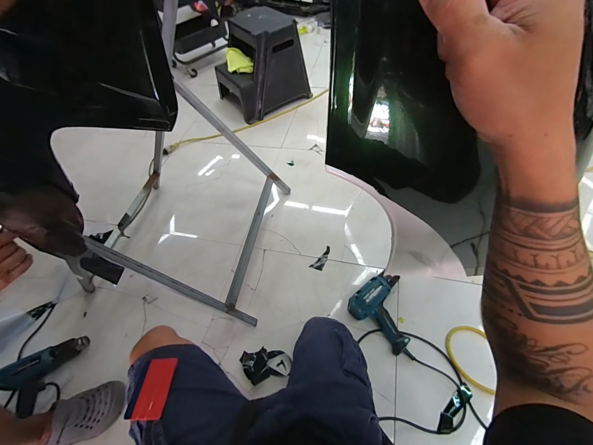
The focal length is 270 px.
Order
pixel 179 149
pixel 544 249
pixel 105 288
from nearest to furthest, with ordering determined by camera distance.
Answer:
pixel 544 249, pixel 105 288, pixel 179 149

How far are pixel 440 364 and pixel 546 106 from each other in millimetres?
832

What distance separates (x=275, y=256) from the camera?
104.2cm

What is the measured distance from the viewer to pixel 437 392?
726 mm

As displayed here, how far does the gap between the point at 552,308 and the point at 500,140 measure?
130 mm

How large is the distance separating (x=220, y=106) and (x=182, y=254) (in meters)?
1.092

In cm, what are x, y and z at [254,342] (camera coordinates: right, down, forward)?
(-13.3, 38.0, 86.0)

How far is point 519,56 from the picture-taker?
0.123 m

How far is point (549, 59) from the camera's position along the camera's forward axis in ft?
0.398

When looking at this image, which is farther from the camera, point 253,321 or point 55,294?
point 55,294

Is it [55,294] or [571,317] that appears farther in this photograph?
[55,294]

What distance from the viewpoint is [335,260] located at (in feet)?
3.317

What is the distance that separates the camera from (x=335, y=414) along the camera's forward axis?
0.508m

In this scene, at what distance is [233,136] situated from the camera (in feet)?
3.351

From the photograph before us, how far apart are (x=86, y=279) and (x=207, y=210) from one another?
0.490 metres

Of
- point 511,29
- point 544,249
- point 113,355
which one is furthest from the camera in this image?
point 113,355

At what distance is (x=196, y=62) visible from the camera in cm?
211.1

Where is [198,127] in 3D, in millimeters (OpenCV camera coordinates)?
(-606, -592, 1683)

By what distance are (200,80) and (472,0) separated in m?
2.298

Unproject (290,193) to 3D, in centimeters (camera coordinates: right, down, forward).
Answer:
(-2.9, -13.2, 122.4)

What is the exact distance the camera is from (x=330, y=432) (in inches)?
18.65

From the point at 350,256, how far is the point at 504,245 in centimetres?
82.2

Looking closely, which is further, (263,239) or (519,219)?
(263,239)
